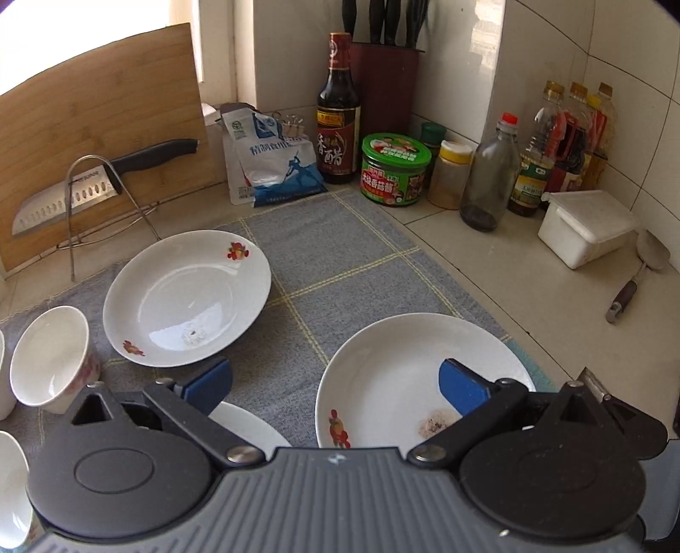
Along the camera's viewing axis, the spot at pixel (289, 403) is 0.245 m out.
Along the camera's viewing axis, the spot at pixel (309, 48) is 0.412 m out.
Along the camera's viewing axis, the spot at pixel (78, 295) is 0.307 m out.
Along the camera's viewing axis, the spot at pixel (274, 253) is 0.370 m out.
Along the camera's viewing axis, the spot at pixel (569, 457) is 0.046 m out.
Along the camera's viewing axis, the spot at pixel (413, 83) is 0.431 m out.
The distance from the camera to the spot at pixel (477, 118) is 0.390 m.
